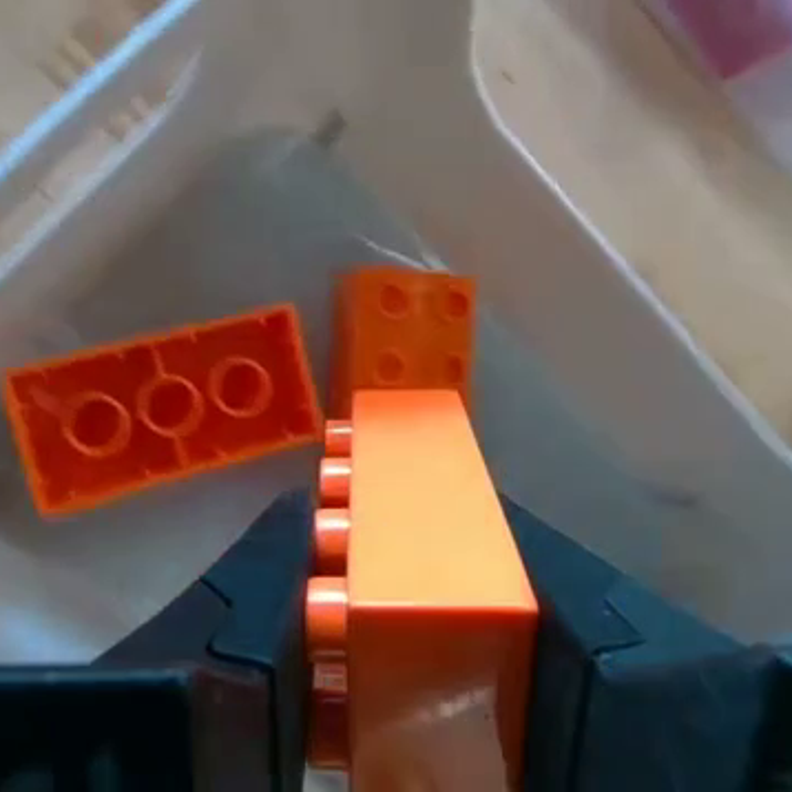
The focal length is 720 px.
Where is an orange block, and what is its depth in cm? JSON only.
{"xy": [153, 408], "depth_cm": 15.9}
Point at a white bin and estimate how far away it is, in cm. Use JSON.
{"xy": [222, 215], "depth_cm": 18.3}
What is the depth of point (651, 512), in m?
0.219
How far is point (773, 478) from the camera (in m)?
0.172
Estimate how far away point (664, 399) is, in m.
0.179
